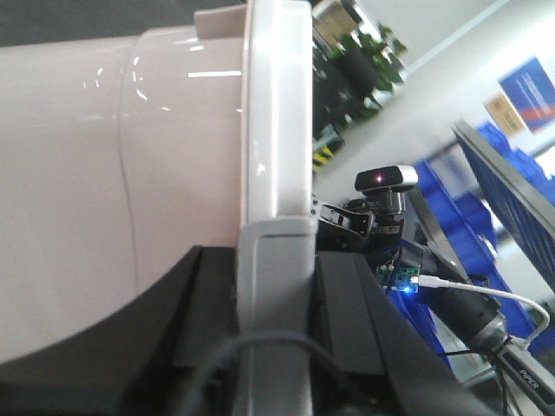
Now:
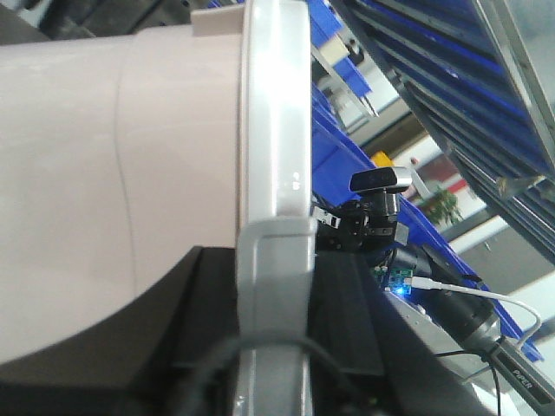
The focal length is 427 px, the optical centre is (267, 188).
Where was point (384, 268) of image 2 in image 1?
[390, 267]
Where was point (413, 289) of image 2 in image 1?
[420, 288]
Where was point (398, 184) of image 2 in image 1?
[404, 182]
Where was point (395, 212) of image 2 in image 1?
[401, 211]
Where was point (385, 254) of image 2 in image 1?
[391, 253]
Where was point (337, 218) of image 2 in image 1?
[344, 217]
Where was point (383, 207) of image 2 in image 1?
[389, 206]
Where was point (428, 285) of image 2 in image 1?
[435, 283]
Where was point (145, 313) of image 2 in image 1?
on the gripper
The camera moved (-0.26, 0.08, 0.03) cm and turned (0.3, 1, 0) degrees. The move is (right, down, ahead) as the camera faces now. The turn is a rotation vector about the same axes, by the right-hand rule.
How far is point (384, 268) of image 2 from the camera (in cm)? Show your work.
Same point in image 1: (390, 267)
Lens distortion: small
Corrected for the turn = (390, 267) rotated by (-0.3, -1, 0) degrees = (382, 269)
Parallax in x = 382 - 384 = -2 px, too small to triangulate
Estimated depth ≈ 47.5 cm
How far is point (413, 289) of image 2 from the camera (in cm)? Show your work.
Same point in image 1: (420, 288)
Lens distortion: small
Corrected for the turn = (420, 288) rotated by (-0.3, -1, 0) degrees = (412, 290)
Parallax in x = 412 - 413 = -1 px, too small to triangulate
Estimated depth ≈ 50.2 cm
